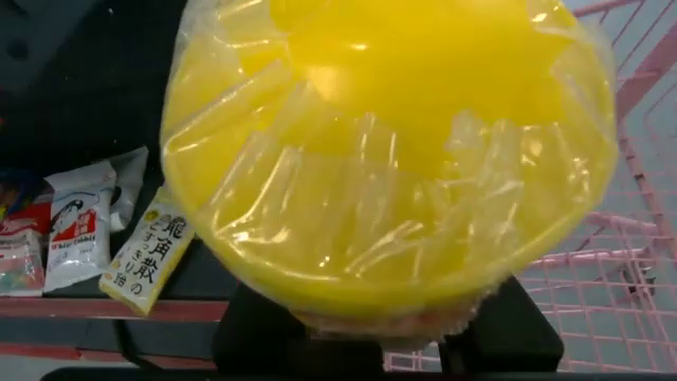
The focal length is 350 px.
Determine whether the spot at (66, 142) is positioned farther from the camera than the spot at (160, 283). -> Yes.
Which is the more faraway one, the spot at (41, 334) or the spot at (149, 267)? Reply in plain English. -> Between the spot at (41, 334) and the spot at (149, 267), the greater distance from the camera belongs to the spot at (41, 334).
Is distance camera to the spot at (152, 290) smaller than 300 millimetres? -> No.
